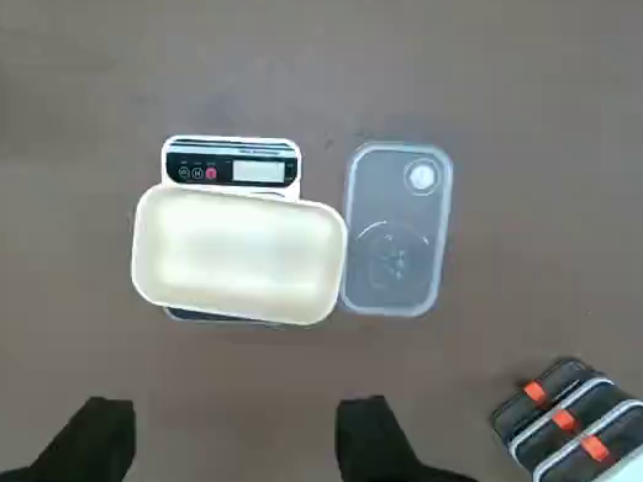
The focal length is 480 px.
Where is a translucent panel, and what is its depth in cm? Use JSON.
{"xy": [395, 245], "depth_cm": 53.5}
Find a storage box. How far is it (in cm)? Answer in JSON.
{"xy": [586, 443], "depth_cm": 45.2}
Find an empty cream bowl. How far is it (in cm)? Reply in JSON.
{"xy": [238, 258], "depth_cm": 51.1}
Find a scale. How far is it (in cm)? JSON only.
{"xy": [231, 165], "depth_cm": 50.7}
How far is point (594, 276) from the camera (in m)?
0.536
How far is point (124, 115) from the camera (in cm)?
51.5
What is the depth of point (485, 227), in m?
0.529
